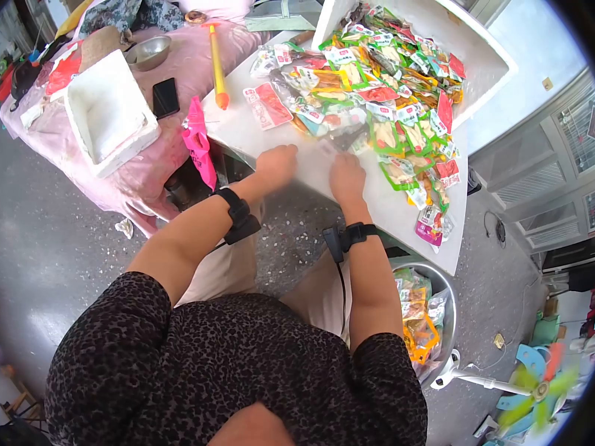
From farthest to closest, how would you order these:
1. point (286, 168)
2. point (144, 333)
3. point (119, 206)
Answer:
point (119, 206) → point (286, 168) → point (144, 333)

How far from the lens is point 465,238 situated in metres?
1.181

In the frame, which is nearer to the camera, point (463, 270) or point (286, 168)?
point (286, 168)

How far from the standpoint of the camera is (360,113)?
506mm

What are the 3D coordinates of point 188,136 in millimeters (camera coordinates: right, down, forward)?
(-250, -204, 462)

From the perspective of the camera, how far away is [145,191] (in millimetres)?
480

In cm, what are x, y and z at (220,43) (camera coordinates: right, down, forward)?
(-24.8, -62.6, 57.0)

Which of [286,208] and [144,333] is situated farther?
[286,208]

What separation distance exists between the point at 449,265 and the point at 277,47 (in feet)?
2.559

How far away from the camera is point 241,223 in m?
0.385

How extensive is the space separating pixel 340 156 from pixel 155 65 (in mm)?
689

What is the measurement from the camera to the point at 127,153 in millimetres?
421

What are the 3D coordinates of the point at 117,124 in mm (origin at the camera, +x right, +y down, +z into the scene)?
(-464, -264, 413)

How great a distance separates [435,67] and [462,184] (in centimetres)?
38.7

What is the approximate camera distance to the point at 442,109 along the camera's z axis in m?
0.548

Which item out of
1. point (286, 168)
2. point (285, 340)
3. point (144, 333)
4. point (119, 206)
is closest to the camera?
point (144, 333)

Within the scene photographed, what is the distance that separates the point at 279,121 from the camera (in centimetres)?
48.1

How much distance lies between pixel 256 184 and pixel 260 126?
0.182m

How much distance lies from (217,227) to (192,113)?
1.063 feet

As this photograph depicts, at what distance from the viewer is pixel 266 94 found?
1.633 feet

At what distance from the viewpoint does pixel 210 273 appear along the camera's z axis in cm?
41.2

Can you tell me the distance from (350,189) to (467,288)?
1.302 meters
